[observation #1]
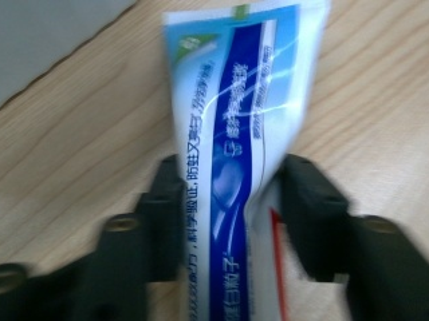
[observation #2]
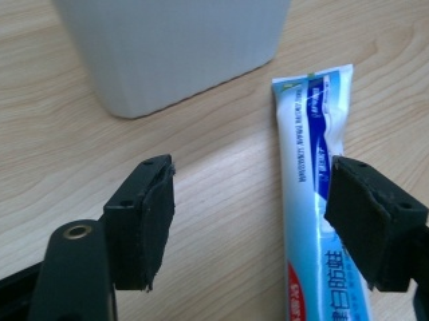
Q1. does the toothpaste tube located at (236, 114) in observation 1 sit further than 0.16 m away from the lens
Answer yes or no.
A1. no

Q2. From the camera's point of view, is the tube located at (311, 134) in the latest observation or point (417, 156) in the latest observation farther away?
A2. point (417, 156) in the latest observation

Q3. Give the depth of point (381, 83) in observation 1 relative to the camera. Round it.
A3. 0.12 m

